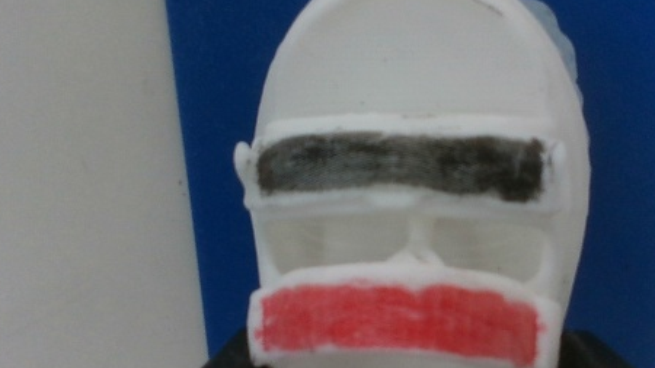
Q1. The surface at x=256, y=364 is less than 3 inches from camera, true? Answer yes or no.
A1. no

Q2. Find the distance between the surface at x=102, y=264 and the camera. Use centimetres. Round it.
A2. 15

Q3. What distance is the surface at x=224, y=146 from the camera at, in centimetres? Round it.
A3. 14

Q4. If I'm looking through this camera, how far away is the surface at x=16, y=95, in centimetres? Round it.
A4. 14

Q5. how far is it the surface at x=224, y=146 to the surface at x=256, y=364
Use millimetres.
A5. 55

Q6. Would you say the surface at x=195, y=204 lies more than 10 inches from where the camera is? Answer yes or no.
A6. no

